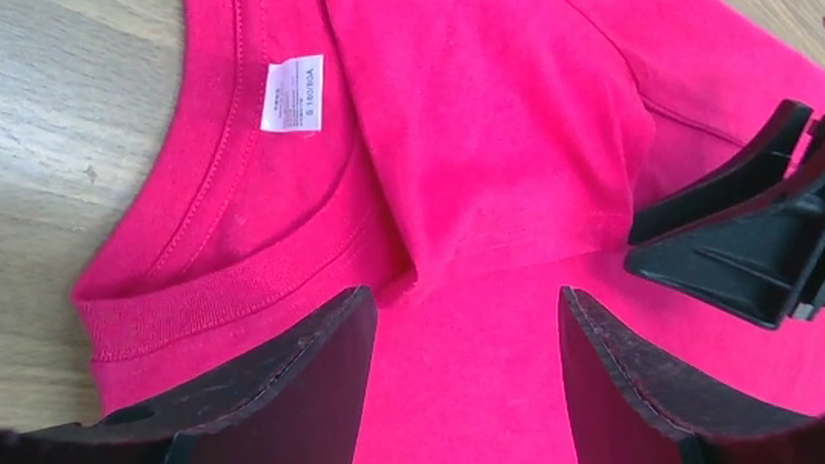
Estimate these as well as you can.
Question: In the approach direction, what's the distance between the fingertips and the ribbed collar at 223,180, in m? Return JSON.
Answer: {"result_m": 0.066}

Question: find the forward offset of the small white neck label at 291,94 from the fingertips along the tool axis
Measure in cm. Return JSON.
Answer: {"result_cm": 8.5}

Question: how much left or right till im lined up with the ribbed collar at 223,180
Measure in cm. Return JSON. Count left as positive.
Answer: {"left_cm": 8.8}

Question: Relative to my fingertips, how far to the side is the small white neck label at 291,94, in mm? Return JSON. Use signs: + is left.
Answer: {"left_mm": 62}

